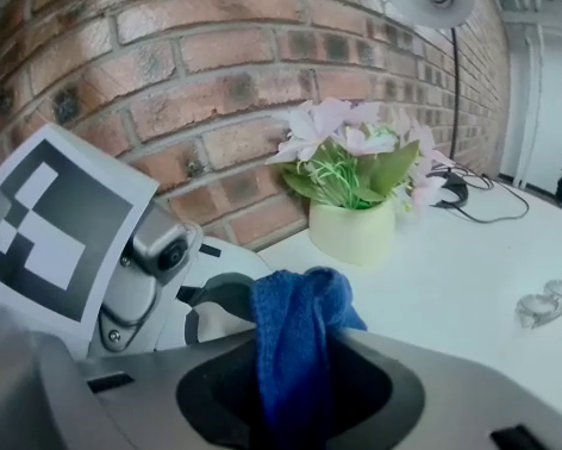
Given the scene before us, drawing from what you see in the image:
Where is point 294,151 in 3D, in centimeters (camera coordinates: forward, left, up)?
(17.4, -1.3, 7.4)

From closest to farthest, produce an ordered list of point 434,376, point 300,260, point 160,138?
point 434,376, point 160,138, point 300,260

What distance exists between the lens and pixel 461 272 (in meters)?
0.155

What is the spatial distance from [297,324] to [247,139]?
8.68 inches

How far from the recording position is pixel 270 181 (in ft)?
0.856

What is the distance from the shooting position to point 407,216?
0.915 feet

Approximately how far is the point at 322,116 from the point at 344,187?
3.11 inches

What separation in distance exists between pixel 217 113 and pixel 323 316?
9.27 inches

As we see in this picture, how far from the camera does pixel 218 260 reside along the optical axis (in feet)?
0.376

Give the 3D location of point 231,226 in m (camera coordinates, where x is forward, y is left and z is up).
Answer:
(0.262, 0.073, -0.002)

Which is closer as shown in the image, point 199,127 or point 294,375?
point 294,375

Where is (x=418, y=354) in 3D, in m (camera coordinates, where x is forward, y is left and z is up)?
(0.050, -0.056, -0.054)

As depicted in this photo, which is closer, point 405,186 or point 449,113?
point 405,186

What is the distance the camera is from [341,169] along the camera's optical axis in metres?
0.185

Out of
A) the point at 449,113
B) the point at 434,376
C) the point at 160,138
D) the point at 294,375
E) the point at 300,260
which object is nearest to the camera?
the point at 434,376

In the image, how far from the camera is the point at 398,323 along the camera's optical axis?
0.456ft

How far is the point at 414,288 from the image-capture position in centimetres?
16.3

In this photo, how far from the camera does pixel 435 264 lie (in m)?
0.178

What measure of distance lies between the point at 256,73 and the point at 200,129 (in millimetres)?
99

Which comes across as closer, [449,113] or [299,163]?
[299,163]

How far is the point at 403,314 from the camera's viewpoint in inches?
5.67

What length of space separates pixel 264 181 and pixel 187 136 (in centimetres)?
11.7

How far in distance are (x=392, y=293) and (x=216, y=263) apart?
0.183 metres
